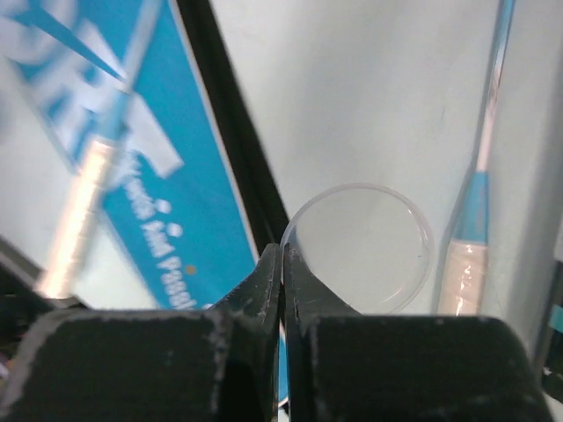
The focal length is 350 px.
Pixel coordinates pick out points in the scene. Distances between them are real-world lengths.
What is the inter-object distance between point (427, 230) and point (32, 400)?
26.0cm

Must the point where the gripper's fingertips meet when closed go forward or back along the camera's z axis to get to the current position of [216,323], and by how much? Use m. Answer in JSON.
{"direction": "back", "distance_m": 0.115}

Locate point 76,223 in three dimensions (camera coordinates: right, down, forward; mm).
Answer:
(-196, 10, 319)

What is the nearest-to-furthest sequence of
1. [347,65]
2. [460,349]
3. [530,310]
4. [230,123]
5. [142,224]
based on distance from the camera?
[460,349] < [530,310] < [347,65] < [230,123] < [142,224]

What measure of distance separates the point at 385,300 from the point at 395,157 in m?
0.110

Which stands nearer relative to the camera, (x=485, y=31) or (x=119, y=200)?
(x=485, y=31)

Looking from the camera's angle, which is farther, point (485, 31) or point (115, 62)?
point (115, 62)

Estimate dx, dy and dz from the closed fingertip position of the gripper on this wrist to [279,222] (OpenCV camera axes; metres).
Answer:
(-0.004, -0.009, 0.139)

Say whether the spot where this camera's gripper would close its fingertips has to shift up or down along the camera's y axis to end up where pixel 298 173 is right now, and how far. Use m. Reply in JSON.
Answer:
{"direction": "up", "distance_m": 0.049}

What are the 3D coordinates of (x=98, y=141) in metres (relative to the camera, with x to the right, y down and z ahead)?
(-0.169, -0.065, 0.309)

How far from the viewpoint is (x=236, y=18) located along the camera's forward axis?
29.5cm

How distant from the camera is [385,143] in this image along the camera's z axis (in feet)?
0.859

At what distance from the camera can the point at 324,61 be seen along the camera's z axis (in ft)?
0.897

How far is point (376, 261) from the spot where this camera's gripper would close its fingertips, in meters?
0.140

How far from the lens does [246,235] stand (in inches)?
11.25

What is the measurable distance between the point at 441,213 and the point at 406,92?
93 mm

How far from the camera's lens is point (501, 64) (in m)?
0.235

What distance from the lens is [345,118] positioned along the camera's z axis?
0.887 ft

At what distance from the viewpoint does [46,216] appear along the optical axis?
0.373 metres

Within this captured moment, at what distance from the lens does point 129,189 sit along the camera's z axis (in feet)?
1.062

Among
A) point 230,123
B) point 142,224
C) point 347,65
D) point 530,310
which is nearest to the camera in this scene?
point 530,310

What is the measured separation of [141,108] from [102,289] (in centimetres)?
18.7

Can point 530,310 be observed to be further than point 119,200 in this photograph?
No

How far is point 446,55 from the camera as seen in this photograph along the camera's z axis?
24.6cm

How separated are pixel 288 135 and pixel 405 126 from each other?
0.304ft

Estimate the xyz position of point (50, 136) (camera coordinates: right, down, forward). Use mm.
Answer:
(-248, -81, 359)

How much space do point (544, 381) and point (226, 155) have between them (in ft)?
0.864
